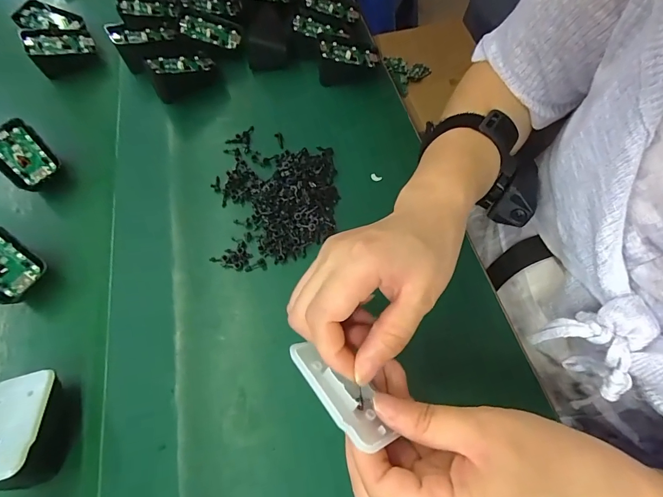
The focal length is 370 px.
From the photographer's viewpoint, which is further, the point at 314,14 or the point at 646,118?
the point at 314,14

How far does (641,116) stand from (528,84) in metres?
0.128

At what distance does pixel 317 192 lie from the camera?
341mm

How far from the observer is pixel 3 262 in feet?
1.011

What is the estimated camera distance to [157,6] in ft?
1.469

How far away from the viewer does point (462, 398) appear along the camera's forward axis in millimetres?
289

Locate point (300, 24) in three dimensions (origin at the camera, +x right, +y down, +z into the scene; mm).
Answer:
(-34, -247, 415)

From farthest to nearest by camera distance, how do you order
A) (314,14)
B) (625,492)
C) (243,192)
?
(314,14) > (243,192) > (625,492)

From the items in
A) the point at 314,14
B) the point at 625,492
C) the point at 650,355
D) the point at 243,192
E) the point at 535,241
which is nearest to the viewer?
the point at 625,492

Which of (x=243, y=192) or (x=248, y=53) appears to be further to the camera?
(x=248, y=53)

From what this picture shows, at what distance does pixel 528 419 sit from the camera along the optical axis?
0.176 meters

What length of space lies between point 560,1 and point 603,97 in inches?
3.26

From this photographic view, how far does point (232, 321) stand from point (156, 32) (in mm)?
352

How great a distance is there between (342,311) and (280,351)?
11.0cm

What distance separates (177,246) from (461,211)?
232mm

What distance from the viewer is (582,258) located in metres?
0.222

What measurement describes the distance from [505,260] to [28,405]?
1.191 ft

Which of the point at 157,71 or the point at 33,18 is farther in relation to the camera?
the point at 33,18

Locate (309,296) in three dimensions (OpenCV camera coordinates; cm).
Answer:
(-1.2, 2.6, 20.5)

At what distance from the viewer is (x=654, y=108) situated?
167 millimetres

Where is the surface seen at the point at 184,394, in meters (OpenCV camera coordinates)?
(-0.101, 0.101, 0.264)

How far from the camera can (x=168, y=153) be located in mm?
418

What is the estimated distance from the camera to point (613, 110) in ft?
0.615
